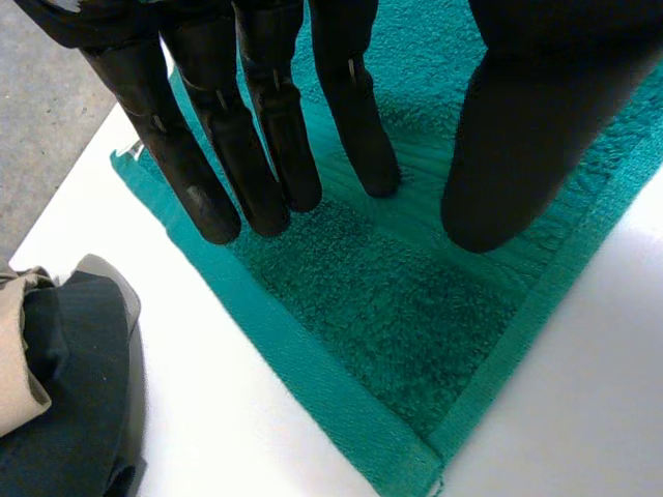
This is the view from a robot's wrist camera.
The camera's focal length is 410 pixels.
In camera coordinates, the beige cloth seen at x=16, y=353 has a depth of 139 millimetres.
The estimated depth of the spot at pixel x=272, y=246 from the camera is 173 millimetres.
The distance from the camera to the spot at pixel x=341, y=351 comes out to 130 millimetres.
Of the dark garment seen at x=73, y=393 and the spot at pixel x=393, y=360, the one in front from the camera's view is the spot at pixel x=393, y=360.
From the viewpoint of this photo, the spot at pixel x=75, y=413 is 145 millimetres away.
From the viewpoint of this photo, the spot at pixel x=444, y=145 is 142 millimetres away.
